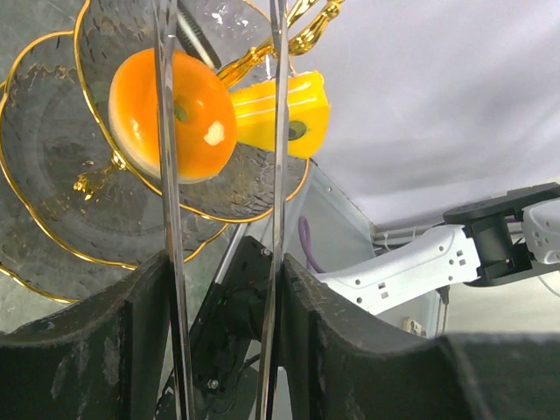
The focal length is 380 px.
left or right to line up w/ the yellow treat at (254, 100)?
Right.
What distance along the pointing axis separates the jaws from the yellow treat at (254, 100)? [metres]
0.099 m.
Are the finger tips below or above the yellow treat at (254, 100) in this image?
Below.
